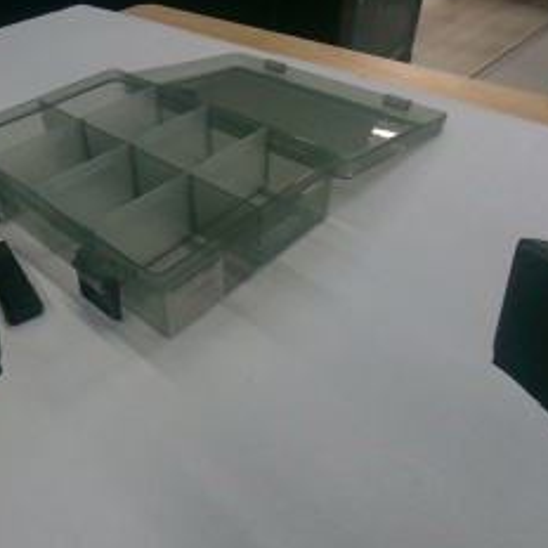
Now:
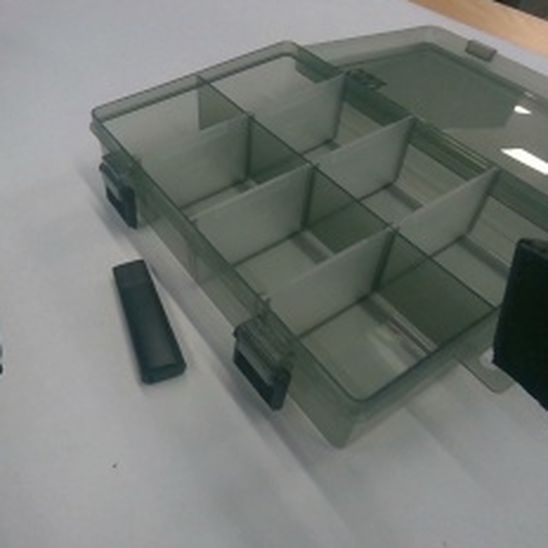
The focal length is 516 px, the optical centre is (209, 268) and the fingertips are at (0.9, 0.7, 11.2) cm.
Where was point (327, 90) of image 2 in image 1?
[144, 99]
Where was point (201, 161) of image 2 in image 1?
[48, 161]
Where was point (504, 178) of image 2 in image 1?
[275, 134]
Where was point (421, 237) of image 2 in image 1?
[221, 185]
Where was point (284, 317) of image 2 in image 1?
[107, 240]
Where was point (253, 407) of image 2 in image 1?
[101, 325]
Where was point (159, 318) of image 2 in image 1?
[18, 277]
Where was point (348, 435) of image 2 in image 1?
[167, 319]
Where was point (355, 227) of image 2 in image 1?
[163, 180]
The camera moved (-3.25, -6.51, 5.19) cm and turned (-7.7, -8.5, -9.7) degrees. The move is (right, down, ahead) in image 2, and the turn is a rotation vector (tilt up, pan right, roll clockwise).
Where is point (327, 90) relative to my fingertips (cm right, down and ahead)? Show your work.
Match in image 1: (144, 99)
Lens distortion: small
Without the rotation = (144, 99) rotated by (7.7, 8.5, 9.7) degrees = (256, 17)
Parallax in y = 17 - 90 = -73 px
Pixels from centre = 17 - 268 = -251 px
Depth = (focal length × move down - pixels from centre × move ahead) / parallax = (516 × (-6.51) - (-251) × 5.19) / (-73) = (-3359.16 - (-1302.69)) / (-73) = -2056.47 / (-73) = 28.2 cm
Right of the camera = (x - centre x) × depth / focal length = (327 - 209) × 28.2 / 516 = 6.4 cm
Down from the camera = (y - centre y) × depth / focal length = (90 - 268) × 28.2 / 516 = -9.7 cm
From the fingertips = (right, down, depth) - fingertips = (6.4, -9.7, 28.2) - (0.9, 0.7, 11.2) = (5.5, -10.4, 17.0) cm
Between the fingers? no
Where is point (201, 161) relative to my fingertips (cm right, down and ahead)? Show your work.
Match in image 1: (48, 161)
Lens distortion: small
Without the rotation = (48, 161) rotated by (7.7, 8.5, 9.7) degrees = (150, 71)
Parallax in y = 71 - 161 = -90 px
Pixels from centre = 71 - 268 = -197 px
Depth = (focal length × move down - pixels from centre × move ahead) / parallax = (516 × (-6.51) - (-197) × 5.19) / (-90) = (-3359.16 - (-1022.43)) / (-90) = -2336.73 / (-90) = 26.0 cm
Right of the camera = (x - centre x) × depth / focal length = (201 - 209) × 26.0 / 516 = -0.4 cm
Down from the camera = (y - centre y) × depth / focal length = (161 - 268) × 26.0 / 516 = -5.4 cm
From the fingertips = (right, down, depth) - fingertips = (-0.4, -5.4, 26.0) - (0.9, 0.7, 11.2) = (-1.3, -6.1, 14.8) cm
Between the fingers? no
